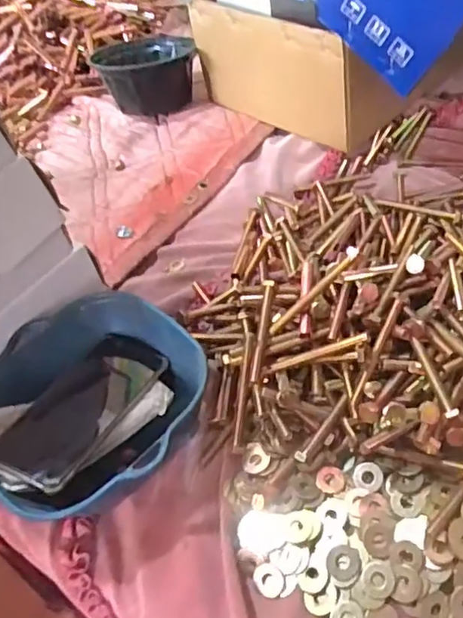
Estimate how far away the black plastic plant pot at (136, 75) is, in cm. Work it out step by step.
Endpoints: (89, 64), (192, 64)
Actual span: about 16.3 cm
Span in pixels = 192 - 89 = 103 px
Focal length: about 570 px
Distance = focal length * actual span / span in pixels = 570 * 16.3 / 103 = 90.2 cm
